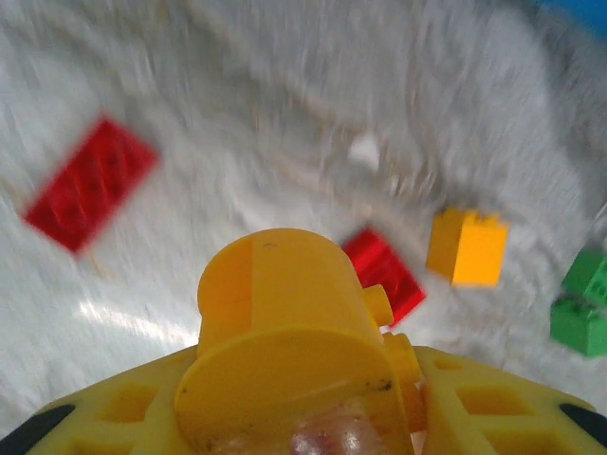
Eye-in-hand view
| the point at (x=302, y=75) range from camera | 8.3 inches |
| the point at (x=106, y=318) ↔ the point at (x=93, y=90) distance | 4.9 inches |
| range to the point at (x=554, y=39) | 9.5 inches |
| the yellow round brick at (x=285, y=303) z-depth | 2.5 inches |
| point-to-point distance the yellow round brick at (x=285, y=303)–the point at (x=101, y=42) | 7.6 inches |
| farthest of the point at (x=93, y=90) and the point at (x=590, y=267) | the point at (x=590, y=267) |
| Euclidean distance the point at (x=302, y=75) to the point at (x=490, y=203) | 6.0 inches |
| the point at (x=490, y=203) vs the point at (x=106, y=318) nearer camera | the point at (x=106, y=318) |
